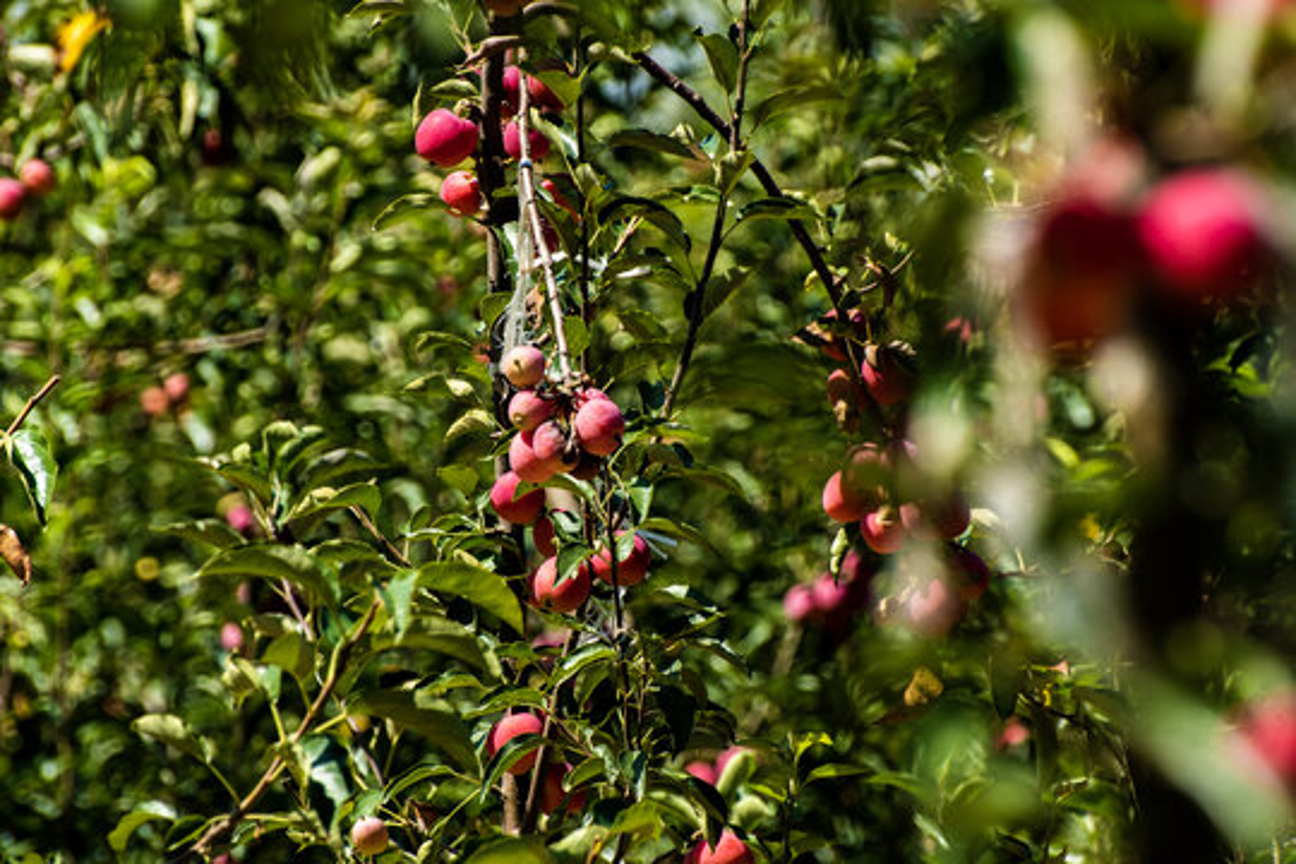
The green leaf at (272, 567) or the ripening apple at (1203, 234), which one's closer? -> That would be the ripening apple.
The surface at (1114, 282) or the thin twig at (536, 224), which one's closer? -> That would be the surface at (1114, 282).
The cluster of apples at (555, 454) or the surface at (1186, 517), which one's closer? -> That would be the surface at (1186, 517).
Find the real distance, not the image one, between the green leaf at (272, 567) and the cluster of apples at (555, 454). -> roughly 25.9 cm
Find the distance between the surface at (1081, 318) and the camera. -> 100.1 cm or so.
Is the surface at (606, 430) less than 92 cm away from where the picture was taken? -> No
